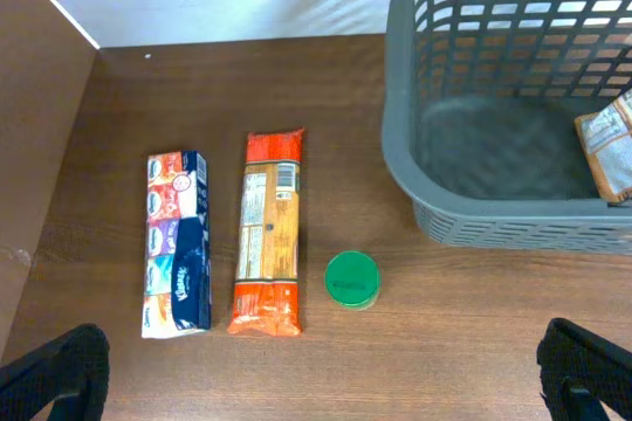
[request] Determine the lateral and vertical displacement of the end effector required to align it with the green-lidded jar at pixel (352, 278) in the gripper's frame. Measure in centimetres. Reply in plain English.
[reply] The alignment correction needed for the green-lidded jar at pixel (352, 278) in the end effector's frame is 0.7 cm right and 19.8 cm down.
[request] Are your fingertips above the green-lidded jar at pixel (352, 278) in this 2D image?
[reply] No.
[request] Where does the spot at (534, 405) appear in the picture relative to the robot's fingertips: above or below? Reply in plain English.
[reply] In the picture, the spot at (534, 405) is below the robot's fingertips.
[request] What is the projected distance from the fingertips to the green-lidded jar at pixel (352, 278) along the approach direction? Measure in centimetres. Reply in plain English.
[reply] The remaining forward travel before the fingers are even with the green-lidded jar at pixel (352, 278) is 30.0 cm.
